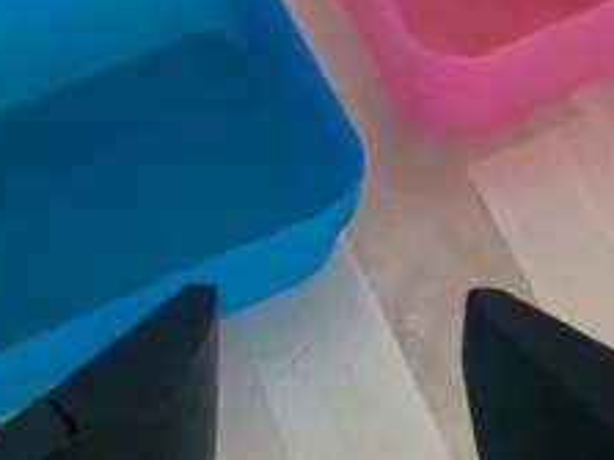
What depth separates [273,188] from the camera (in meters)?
0.316

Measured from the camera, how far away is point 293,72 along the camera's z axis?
12.04 inches

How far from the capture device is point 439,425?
287 mm

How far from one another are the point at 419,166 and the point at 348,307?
57 millimetres

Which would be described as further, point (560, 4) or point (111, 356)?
point (560, 4)

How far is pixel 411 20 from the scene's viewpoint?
337mm

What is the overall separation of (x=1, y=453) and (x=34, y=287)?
252 mm

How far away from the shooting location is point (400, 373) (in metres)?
0.293

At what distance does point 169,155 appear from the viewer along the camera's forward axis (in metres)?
0.322

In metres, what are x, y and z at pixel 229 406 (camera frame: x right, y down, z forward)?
(-0.025, 0.056, 0.291)

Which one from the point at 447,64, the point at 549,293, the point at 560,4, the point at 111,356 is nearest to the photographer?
the point at 111,356

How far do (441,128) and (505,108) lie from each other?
0.073 feet

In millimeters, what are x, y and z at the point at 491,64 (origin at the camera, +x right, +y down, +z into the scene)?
(54, -49, 261)

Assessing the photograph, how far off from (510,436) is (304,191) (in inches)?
8.86

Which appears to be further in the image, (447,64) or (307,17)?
(307,17)

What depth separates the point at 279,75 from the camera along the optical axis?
0.322m

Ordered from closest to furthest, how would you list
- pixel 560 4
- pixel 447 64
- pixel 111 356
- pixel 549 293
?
pixel 111 356 → pixel 447 64 → pixel 549 293 → pixel 560 4

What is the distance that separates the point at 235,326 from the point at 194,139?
7.2cm

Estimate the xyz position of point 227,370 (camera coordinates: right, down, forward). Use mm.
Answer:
(-27, 45, 295)

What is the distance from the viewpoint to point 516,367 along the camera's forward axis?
9.1 centimetres

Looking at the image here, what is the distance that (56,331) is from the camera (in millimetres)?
244

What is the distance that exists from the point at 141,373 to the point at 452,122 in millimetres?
243

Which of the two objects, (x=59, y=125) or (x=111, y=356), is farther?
(x=59, y=125)
